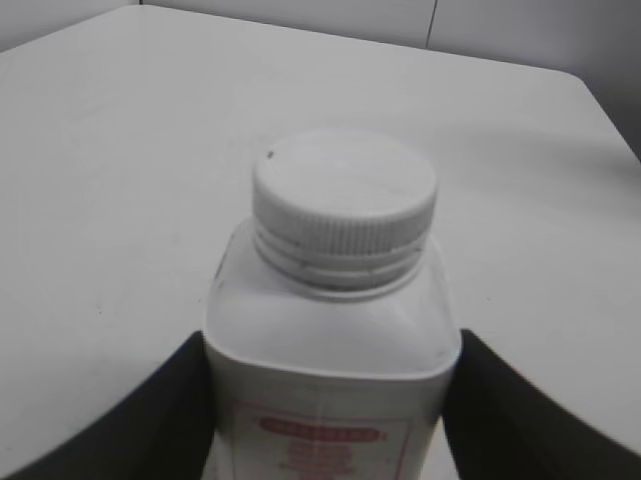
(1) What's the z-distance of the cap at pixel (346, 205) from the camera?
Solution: approximately 3.8 in
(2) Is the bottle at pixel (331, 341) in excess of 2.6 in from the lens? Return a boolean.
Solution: true
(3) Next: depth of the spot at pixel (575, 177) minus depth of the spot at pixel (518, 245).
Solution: approximately 3.1 in
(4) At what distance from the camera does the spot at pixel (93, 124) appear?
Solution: approximately 14.7 in
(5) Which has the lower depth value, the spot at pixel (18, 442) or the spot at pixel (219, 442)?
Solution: the spot at pixel (219, 442)
